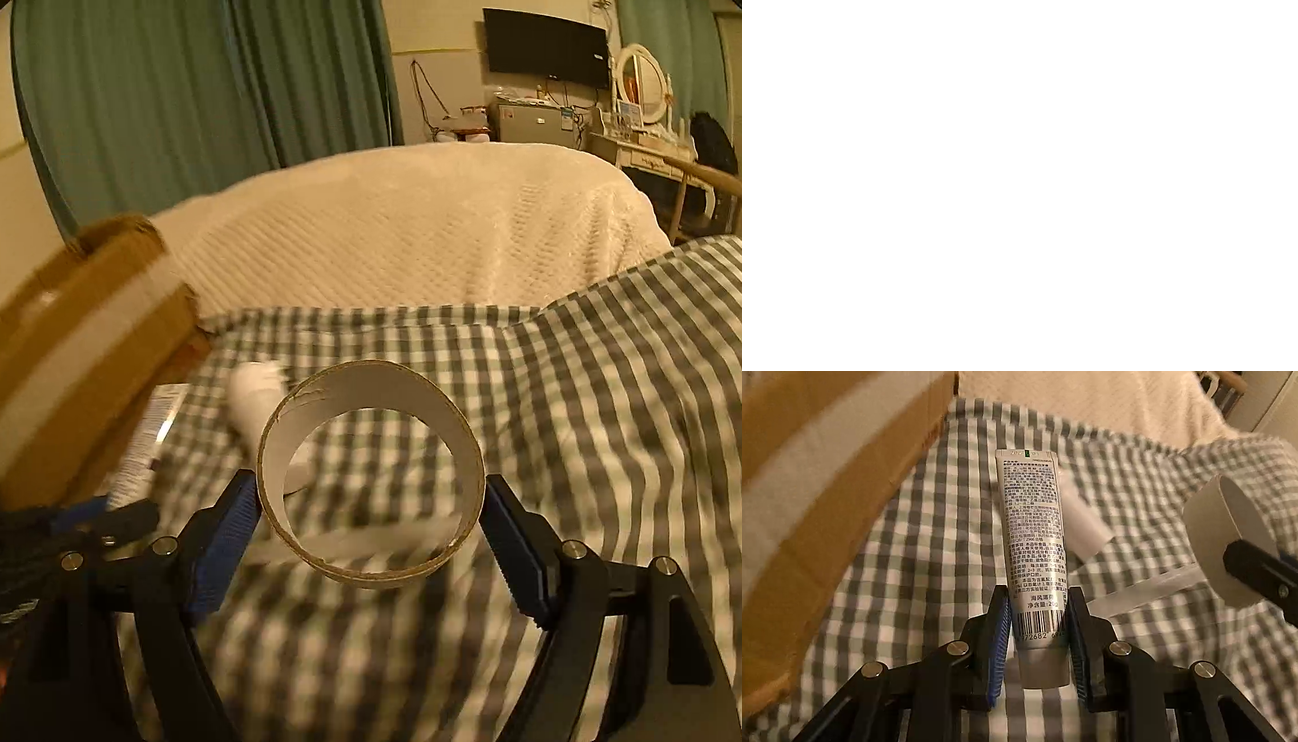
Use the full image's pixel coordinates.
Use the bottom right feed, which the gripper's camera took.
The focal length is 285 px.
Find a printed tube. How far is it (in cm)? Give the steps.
Pixel: (1034, 540)
Opposite edges: (1006, 571), (1066, 565)
Span in the image = √((1066 − 1006)² + (571 − 565)²) = 60 px
Real span ≈ 2.4 cm
Distance = focal length × real span / span in the image = 285 × 2.4 / 60 = 11.4 cm
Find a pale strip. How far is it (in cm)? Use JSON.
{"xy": [1150, 590], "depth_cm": 19.9}
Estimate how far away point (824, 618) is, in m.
0.131
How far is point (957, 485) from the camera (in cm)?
21.4
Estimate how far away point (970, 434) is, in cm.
24.4
